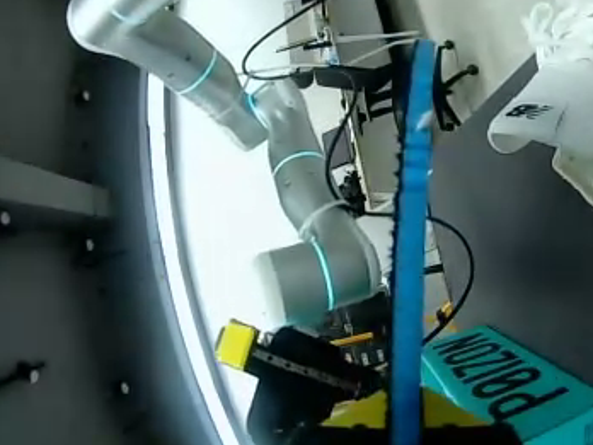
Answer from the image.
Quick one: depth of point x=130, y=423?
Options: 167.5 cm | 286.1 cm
286.1 cm

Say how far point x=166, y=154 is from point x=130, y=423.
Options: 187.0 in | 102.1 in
102.1 in

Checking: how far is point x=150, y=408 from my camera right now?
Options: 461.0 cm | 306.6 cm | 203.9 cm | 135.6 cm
306.6 cm

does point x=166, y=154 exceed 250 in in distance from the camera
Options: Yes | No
No

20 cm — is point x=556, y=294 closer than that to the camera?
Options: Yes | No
No

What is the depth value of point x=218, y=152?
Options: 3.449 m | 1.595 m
3.449 m

